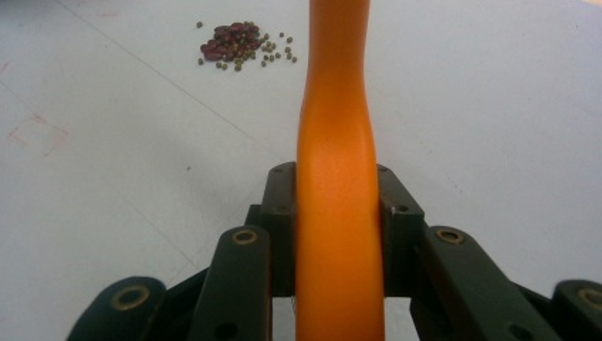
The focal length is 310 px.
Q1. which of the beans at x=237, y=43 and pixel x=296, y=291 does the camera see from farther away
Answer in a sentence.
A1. I'd go with the beans at x=237, y=43.

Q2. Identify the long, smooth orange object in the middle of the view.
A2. It looks like the orange handle of a tool or utensil, held in the gripper.

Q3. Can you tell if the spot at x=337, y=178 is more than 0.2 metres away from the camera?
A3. No.

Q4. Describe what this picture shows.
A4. A black gripper holds an orange handle above a pale surface, with a small pile of dark red and green beans farther back.

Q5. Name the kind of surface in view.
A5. A whitish flat surface with faint lines

